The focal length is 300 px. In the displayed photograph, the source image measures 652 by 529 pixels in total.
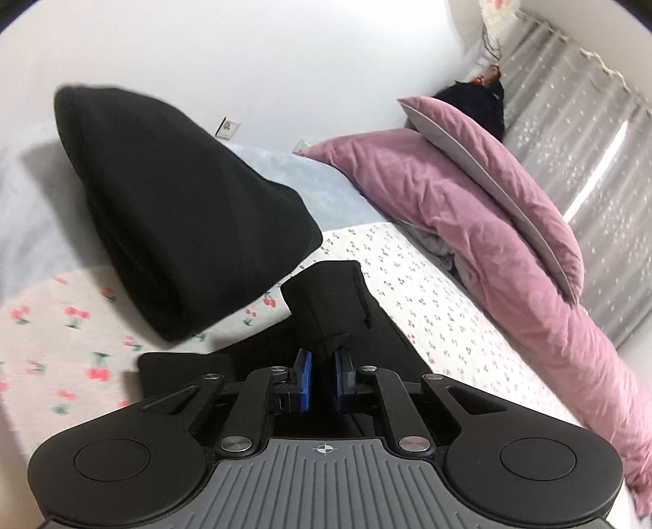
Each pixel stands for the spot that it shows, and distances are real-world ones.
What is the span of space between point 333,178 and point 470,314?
1.287 feet

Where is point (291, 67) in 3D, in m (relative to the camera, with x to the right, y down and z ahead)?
(-0.147, -0.881, 1.015)

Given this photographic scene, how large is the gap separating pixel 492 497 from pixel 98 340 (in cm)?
18.7

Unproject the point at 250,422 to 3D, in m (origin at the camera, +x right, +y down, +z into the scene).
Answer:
(-0.019, 0.034, 0.067)

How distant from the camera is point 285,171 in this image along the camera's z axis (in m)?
0.486

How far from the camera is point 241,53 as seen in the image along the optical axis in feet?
2.739

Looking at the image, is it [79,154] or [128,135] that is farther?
[128,135]

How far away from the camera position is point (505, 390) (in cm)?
40.7

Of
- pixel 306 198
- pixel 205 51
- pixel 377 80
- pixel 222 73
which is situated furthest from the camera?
pixel 377 80

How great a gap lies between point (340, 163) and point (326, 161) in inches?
1.45

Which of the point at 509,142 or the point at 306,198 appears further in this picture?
the point at 509,142

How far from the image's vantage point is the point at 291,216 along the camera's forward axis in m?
0.315

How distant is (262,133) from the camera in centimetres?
120.4

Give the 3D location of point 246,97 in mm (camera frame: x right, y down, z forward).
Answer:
(-314, -727, 1004)

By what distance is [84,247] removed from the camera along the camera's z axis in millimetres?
160

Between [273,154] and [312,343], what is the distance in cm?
45.8

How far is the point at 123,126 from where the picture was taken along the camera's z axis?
0.510 feet

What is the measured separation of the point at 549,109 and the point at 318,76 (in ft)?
6.249

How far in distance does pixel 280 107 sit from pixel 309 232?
109.3 centimetres

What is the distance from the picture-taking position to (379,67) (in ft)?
4.287

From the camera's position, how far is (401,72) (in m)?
1.430

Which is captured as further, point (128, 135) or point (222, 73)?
point (222, 73)

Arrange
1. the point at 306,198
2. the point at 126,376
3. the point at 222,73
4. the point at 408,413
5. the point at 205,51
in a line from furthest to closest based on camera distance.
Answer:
the point at 222,73
the point at 205,51
the point at 306,198
the point at 126,376
the point at 408,413
